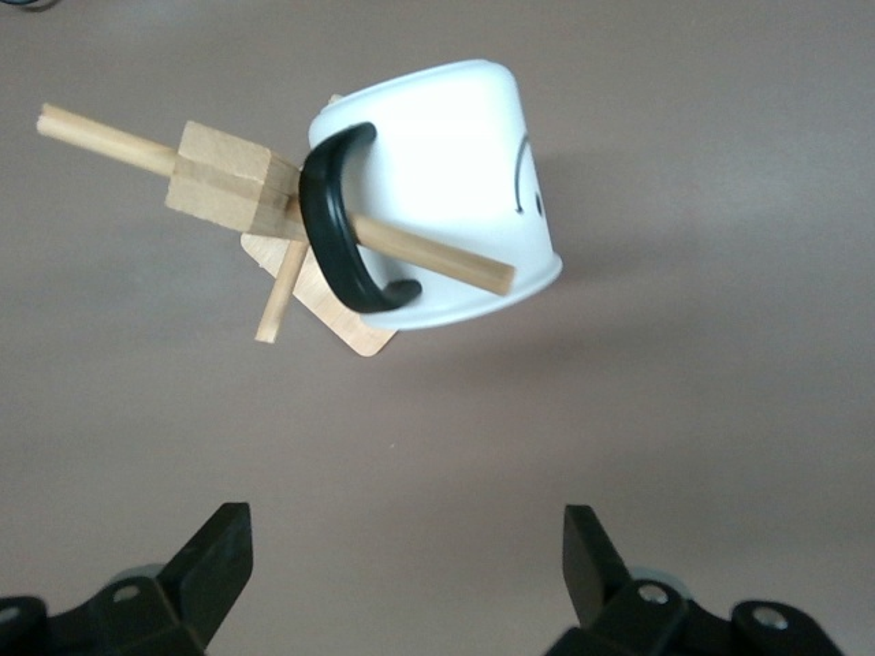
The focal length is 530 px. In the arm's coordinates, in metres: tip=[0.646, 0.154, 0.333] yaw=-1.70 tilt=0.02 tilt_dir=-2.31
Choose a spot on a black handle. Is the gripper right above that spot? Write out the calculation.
Black handle: at (326, 224)
Where the gripper would land: (426, 365)
Offset right in the picture ≈ -0.024 m
Offset up in the picture ≈ 0.096 m
Picture right, in the arm's axes = (cos(yaw), sin(yaw)) = (cos(-1.70), sin(-1.70)) = (-0.129, -0.992)
Picture up, in the arm's axes = (-sin(yaw), cos(yaw)) = (0.992, -0.129)
Move = offset right · picture right + offset up · picture up = -0.024 · (-0.129, -0.992) + 0.096 · (0.992, -0.129) = (0.098, 0.011) m
Goal = tip + move = (0.646, 0.154) + (0.098, 0.011) = (0.744, 0.165) m
Distance to move = √(0.098² + 0.011²) = 0.099 m
Lined up (within 0.02 m)? 0.099 ≥ 0.02, so no
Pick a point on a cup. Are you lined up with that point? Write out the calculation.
Cup: at (424, 153)
Where the gripper would land: (426, 365)
Offset right in the picture ≈ 0.007 m
Offset up in the picture ≈ 0.122 m
Picture right, in the arm's axes = (cos(yaw), sin(yaw)) = (cos(-1.70), sin(-1.70)) = (-0.129, -0.992)
Picture up, in the arm's axes = (-sin(yaw), cos(yaw)) = (0.992, -0.129)
Move = offset right · picture right + offset up · picture up = 0.007 · (-0.129, -0.992) + 0.122 · (0.992, -0.129) = (0.120, -0.023) m
Goal = tip + move = (0.646, 0.154) + (0.120, -0.023) = (0.766, 0.131) m
Distance to move = √(0.120² + (-0.023)²) = 0.122 m
Lined up (within 0.02 m)? 0.122 ≥ 0.02, so no
